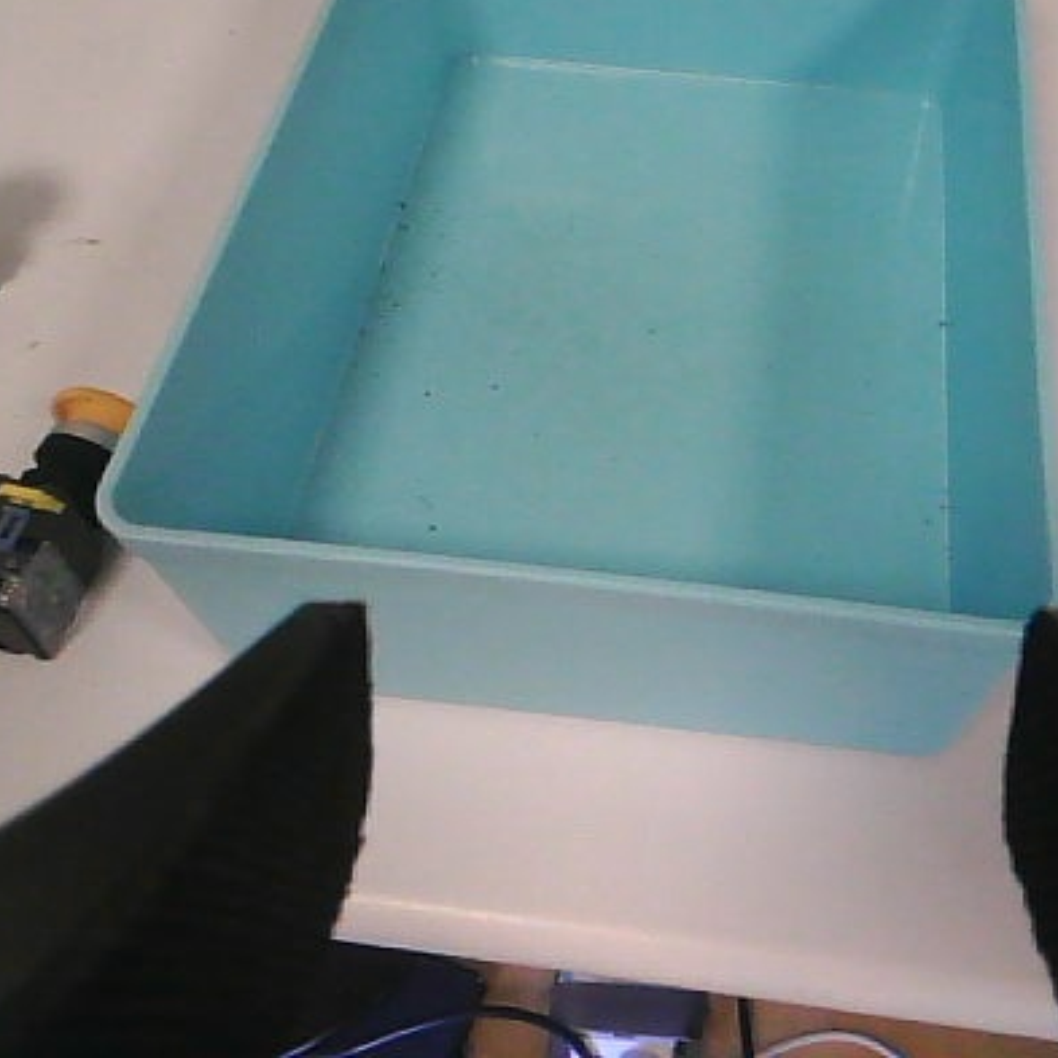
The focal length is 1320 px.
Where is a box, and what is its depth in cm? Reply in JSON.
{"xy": [604, 351], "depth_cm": 48.4}
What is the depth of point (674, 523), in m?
0.44
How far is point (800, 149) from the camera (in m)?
0.56
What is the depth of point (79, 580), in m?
0.41
